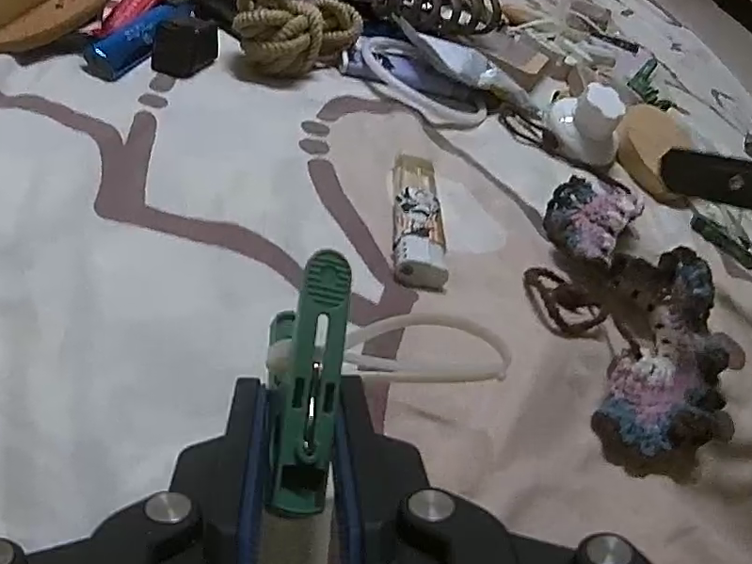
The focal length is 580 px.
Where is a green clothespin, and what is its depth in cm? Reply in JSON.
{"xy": [307, 395], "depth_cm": 10.7}
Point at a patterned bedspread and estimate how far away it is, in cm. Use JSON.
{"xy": [14, 281], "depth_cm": 16.1}
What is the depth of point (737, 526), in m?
0.149
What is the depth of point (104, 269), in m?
0.174
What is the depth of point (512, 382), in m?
0.178
